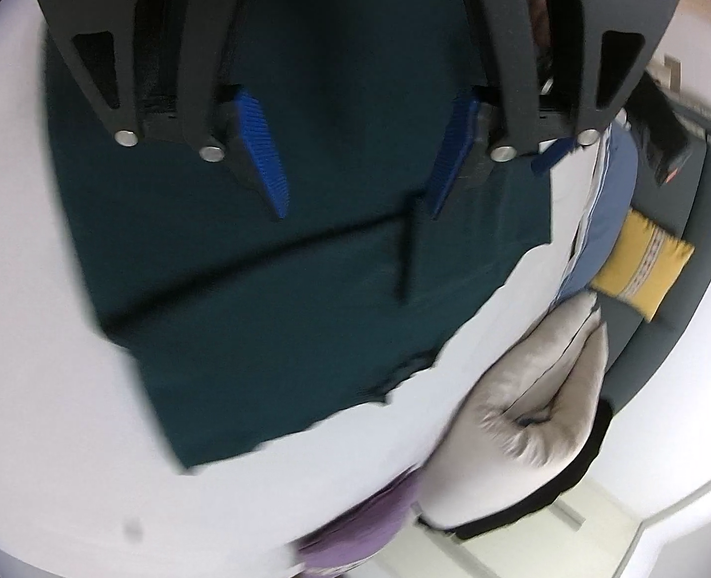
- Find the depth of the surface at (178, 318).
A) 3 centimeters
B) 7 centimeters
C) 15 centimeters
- C
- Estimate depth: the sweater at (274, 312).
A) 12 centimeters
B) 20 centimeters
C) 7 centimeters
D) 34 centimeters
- B
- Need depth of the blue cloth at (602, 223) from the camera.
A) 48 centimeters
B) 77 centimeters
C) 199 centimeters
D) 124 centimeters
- B
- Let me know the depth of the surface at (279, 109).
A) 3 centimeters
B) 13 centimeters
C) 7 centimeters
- B
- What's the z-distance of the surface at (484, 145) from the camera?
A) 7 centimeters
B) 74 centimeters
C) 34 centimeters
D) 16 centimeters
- A
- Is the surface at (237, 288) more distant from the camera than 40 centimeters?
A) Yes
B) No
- B
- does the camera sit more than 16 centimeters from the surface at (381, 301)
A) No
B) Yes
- B
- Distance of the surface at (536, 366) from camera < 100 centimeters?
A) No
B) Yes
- B
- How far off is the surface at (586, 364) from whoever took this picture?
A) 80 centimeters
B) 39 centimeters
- A
